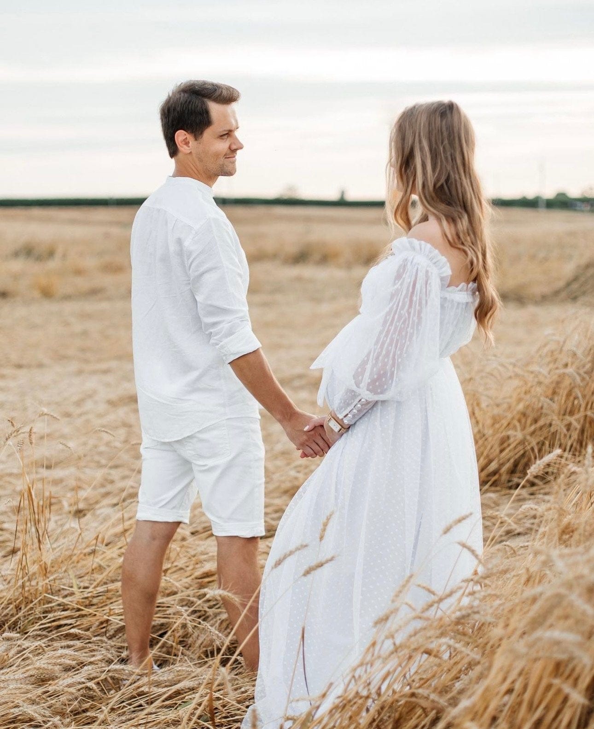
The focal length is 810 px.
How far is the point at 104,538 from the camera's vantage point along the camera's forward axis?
129 inches

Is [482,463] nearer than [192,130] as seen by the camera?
No

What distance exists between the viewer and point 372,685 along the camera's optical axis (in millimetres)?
1822

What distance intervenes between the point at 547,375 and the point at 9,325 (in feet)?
28.6

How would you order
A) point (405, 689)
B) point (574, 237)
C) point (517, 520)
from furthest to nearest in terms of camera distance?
point (574, 237) > point (517, 520) > point (405, 689)

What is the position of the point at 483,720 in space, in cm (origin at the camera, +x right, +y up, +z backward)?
(31, -60, -136)

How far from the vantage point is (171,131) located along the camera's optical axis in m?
2.35

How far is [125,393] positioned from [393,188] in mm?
5202

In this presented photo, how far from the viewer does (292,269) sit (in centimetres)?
1956

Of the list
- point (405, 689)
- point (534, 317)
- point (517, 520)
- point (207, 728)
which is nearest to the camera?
point (405, 689)

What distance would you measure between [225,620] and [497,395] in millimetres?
2093

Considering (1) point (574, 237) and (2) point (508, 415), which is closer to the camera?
(2) point (508, 415)

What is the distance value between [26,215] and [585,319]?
46.4 metres

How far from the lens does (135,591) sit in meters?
2.50

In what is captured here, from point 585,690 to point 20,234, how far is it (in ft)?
77.9

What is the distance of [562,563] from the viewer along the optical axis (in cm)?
118

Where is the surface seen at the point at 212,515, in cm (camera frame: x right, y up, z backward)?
(-25, -44, -238)

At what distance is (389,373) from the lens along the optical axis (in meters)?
2.00

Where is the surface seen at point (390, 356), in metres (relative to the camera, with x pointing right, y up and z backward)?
(0.23, 0.02, -1.99)

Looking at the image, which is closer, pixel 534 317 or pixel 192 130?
pixel 192 130

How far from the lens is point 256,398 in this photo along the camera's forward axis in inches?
91.2

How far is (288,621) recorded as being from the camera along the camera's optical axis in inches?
85.1

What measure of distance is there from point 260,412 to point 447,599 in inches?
180
